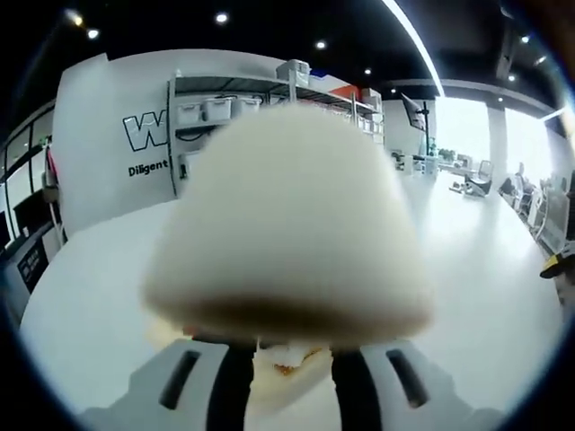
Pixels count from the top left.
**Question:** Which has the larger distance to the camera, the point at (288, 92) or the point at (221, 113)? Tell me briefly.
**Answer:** Farther: the point at (288, 92)

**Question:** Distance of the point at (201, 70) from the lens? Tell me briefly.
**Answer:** Estimated at 173 cm.

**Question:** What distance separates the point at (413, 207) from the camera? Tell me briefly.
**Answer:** Estimated at 46 cm.

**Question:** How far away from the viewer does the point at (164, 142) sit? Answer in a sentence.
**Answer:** It's roughly 176 cm from the lens.

